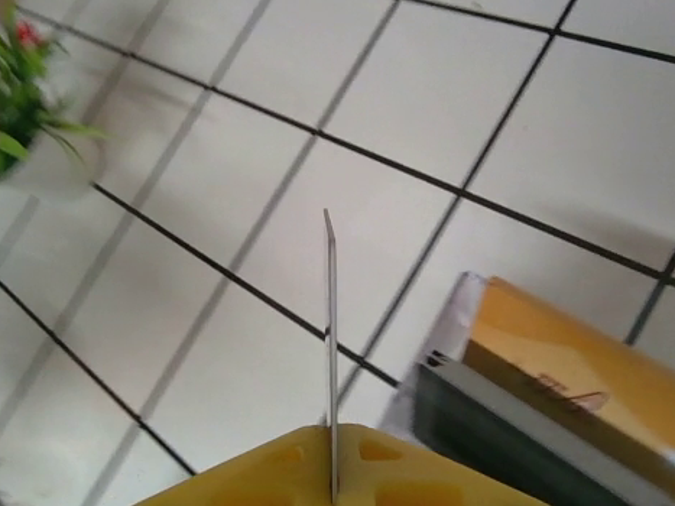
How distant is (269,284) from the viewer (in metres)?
0.32

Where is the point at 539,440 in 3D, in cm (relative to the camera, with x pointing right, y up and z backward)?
(6.5, -6.0, -18.4)

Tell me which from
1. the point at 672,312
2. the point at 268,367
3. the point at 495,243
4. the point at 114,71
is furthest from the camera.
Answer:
the point at 114,71

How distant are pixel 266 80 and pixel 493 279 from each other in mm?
233

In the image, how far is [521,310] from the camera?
19.8 centimetres

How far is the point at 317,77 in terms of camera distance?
1.165 feet

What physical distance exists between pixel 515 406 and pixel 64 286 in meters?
0.32

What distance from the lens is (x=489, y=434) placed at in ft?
0.66

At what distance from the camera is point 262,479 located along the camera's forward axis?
7.2 centimetres

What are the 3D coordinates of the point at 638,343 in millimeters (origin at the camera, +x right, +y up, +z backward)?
(126, -38, -241)

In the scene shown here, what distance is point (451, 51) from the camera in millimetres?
322

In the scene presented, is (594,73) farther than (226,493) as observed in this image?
Yes

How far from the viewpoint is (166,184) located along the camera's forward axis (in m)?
0.38

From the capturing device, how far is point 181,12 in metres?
0.43

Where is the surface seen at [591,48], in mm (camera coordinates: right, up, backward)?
(128, 103, -289)

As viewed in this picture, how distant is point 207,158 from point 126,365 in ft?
0.46

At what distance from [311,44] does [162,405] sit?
0.24m

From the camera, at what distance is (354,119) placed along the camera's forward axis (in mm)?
334

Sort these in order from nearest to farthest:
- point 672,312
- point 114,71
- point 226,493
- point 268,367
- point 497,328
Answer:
1. point 226,493
2. point 497,328
3. point 672,312
4. point 268,367
5. point 114,71

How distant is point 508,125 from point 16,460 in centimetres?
35.9

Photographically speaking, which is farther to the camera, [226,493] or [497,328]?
[497,328]

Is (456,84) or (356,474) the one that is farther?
(456,84)

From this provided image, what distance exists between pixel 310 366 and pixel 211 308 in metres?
0.07
